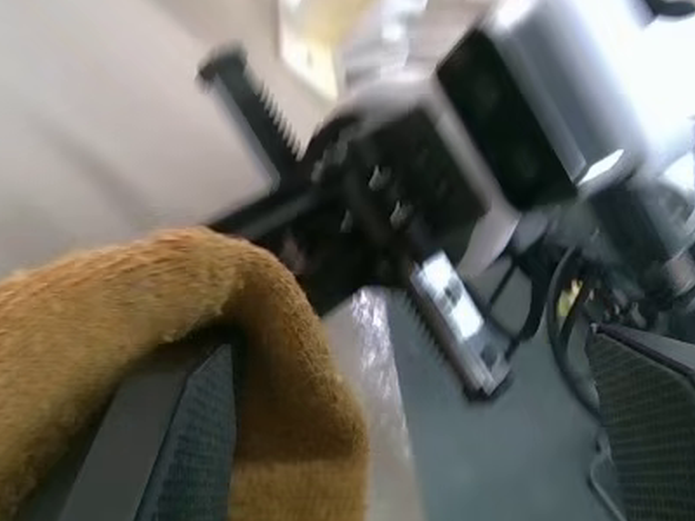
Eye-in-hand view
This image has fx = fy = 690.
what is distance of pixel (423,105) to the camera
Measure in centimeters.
17.3 cm.

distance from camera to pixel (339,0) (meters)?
0.459 m.

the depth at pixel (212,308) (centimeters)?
8.8 cm.

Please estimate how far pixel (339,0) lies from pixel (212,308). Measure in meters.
0.412 m.

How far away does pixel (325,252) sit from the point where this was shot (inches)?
7.1 in.

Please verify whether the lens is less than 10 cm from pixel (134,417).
Yes.

